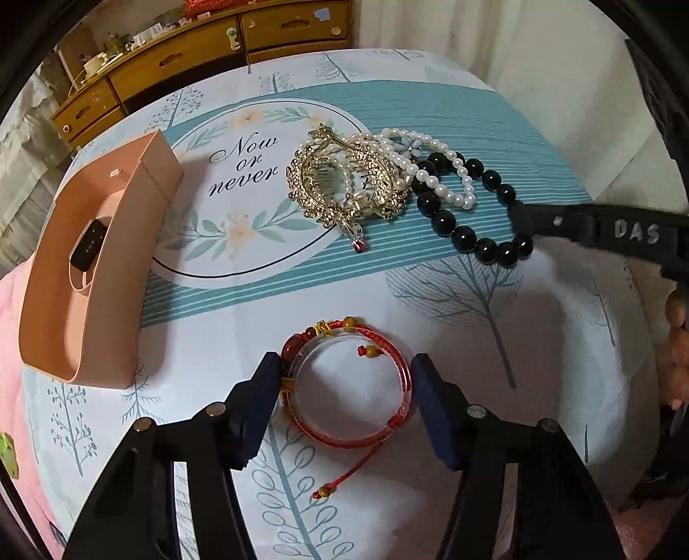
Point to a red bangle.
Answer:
(349,388)

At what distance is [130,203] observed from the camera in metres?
0.119

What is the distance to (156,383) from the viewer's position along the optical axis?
0.120 metres

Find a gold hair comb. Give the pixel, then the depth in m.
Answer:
[345, 183], 0.167 m

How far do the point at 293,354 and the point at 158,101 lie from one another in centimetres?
42.2

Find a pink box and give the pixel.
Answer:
[86, 276]

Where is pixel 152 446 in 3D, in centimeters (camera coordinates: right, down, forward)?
(-5.6, 4.5, 5.3)

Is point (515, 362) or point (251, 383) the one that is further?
point (515, 362)

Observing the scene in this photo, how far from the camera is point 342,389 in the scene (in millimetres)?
123

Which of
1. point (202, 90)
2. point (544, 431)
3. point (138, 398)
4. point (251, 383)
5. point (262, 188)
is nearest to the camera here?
point (544, 431)

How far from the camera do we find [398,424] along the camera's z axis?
0.112m

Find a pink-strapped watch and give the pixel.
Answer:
(88, 246)

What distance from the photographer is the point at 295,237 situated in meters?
0.152

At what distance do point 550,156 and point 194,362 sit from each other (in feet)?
1.216

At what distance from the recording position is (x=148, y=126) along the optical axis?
8.54 inches

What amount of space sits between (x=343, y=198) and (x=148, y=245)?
13.7 centimetres

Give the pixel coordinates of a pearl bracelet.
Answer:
(431, 168)

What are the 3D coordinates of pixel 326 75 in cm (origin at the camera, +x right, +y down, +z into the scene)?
(-1.9, -25.4, 23.5)

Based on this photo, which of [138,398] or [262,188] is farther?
[262,188]

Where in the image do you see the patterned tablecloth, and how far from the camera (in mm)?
(474, 112), 213 mm

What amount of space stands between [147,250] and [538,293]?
0.860 feet

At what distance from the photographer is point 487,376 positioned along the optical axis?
123 millimetres

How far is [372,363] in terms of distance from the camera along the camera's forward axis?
127 mm
